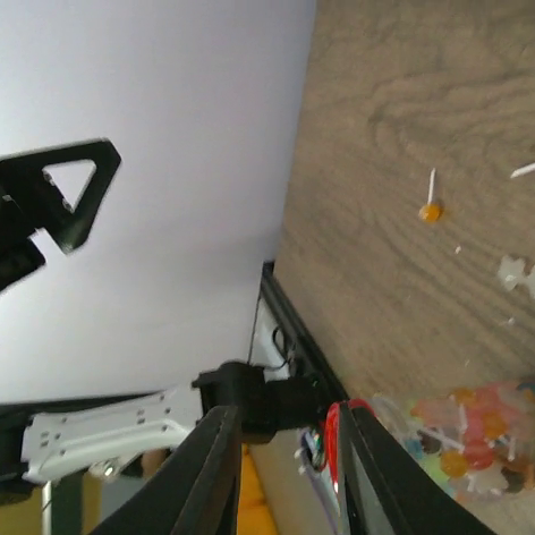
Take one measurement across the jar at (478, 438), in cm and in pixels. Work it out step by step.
Physical size ≈ 5.8 cm
Endpoints: (473, 388), (485, 498)
Size in pixels = sqrt((485 - 473)^2 + (498 - 388)^2) = 111 px
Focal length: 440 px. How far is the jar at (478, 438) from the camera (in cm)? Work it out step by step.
Depth = focal length * physical size / size in pixels = 440 * 5.8 / 111 = 23.0 cm
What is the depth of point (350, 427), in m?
0.08
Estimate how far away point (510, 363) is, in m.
0.28
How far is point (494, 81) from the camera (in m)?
0.30
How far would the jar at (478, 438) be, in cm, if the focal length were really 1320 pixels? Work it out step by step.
Depth = focal length * physical size / size in pixels = 1320 * 5.8 / 111 = 69.0 cm
